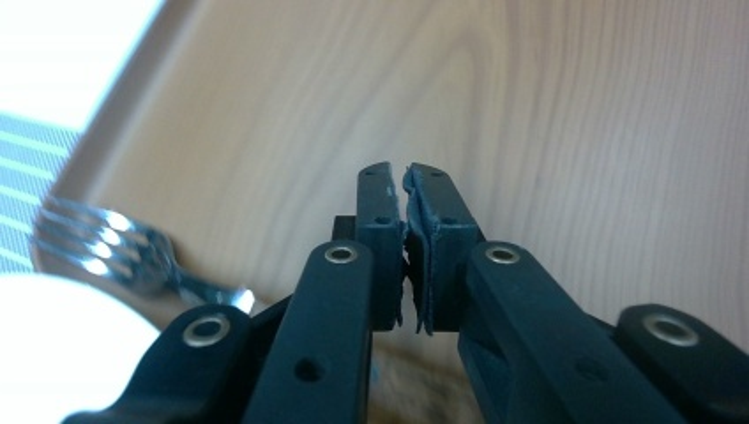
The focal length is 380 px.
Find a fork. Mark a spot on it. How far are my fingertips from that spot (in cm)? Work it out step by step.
Where the fingertips would meet: pixel (391, 195), depth ≈ 10.8 cm
Fork: pixel (108, 242), depth ≈ 15.1 cm
Forward = object depth − fingertip depth = 15.1 − 10.8 = 4.3 cm
Right of the fingertips ≈ -11.0 cm
Down from the fingertips ≈ 1.7 cm
Total distance = √(forward² + right² + down²) = √(4.3² + (-11.0)² + 1.7²) = 11.9 cm
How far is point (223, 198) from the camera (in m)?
0.147
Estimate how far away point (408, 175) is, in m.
0.105
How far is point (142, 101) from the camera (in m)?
0.175
